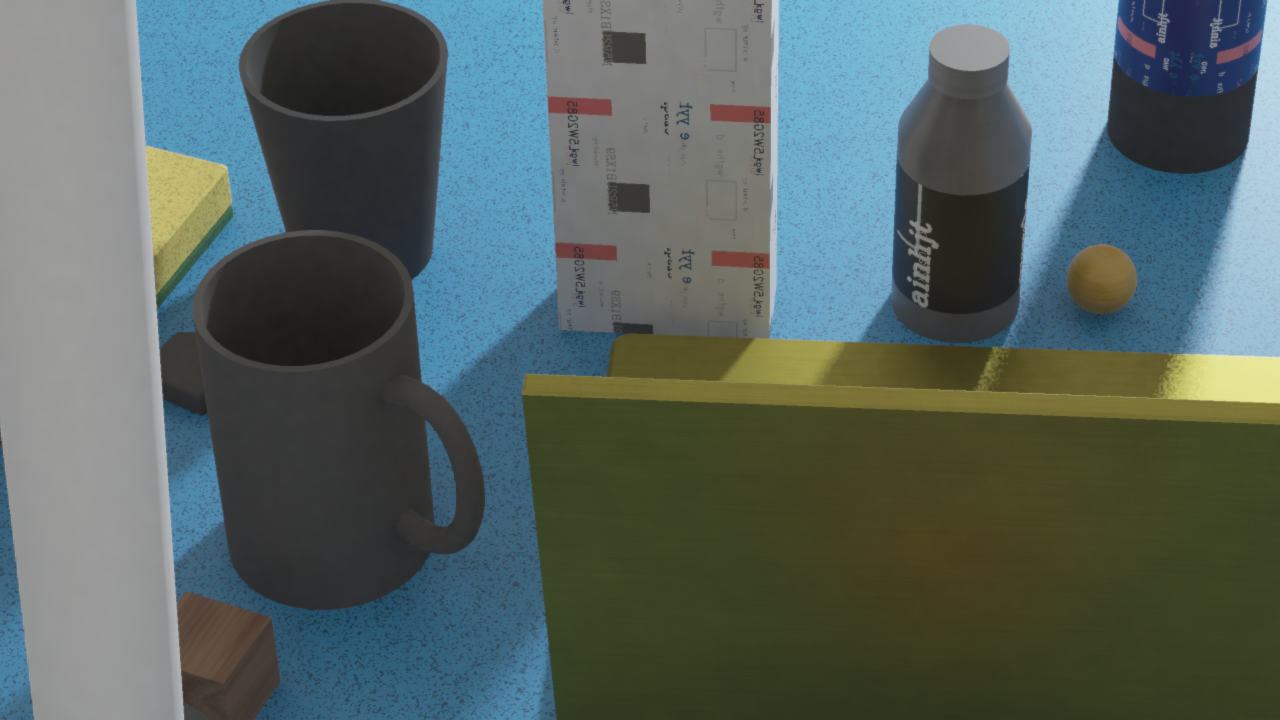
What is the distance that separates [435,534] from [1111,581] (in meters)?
0.257

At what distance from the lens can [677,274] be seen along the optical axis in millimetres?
1212

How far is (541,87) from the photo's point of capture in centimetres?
136.2

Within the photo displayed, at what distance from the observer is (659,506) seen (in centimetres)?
96.0

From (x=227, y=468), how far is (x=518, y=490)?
0.402ft

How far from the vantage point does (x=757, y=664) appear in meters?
1.024

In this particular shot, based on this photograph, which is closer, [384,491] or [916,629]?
[916,629]

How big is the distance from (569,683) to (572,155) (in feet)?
0.757

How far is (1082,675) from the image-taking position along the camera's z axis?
1014mm

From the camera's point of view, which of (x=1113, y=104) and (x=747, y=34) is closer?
(x=747, y=34)

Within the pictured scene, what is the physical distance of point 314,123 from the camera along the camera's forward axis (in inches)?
46.77

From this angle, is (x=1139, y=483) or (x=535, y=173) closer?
(x=1139, y=483)

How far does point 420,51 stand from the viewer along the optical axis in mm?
1242

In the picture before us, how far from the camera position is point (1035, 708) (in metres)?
1.032

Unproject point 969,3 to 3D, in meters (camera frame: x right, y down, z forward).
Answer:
(0.148, -0.160, 1.403)

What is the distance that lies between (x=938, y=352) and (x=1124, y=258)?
8.6 cm

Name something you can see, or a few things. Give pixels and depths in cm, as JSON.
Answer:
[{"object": "cube", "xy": [225, 658], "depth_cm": 106.1}, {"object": "ball", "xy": [1101, 279], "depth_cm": 122.0}]

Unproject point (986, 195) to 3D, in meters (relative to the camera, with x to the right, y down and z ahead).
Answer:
(0.131, -0.062, 1.180)
